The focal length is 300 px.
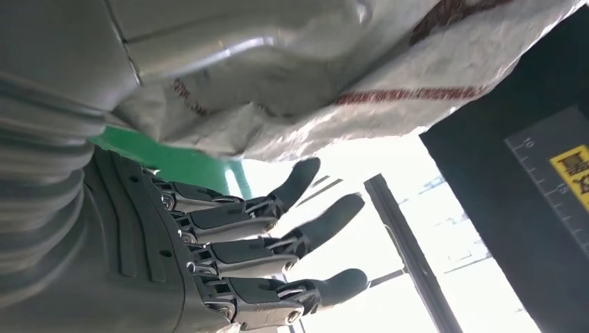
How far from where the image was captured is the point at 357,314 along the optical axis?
2.291 metres

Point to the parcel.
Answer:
[348,91]
